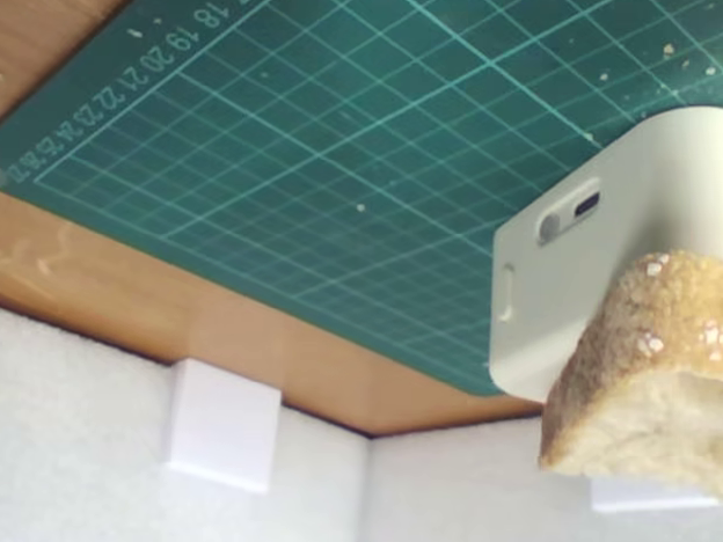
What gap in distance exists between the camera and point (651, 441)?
289 mm

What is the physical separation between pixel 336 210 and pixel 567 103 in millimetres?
105

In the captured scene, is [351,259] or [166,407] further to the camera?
[166,407]

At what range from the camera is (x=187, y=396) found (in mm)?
527

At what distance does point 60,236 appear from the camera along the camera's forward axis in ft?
1.297

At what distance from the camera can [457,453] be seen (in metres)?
0.584

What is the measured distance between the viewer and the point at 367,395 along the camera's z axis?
0.564 meters

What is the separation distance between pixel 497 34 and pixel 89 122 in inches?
5.76

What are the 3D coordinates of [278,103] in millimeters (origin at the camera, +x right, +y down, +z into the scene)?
(-27, -55, 284)

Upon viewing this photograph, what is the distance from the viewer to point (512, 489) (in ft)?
1.771

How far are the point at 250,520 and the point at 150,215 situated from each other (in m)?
0.263

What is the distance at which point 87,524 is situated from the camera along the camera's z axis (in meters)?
0.471

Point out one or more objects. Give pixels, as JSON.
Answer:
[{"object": "bread", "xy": [691, 386]}]

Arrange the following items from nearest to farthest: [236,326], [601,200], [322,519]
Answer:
1. [601,200]
2. [236,326]
3. [322,519]

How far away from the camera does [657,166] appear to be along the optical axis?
266 millimetres

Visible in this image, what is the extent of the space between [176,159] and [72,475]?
0.238 meters

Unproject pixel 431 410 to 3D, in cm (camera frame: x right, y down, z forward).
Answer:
(4.7, 9.3, 57.6)

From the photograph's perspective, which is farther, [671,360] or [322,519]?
[322,519]
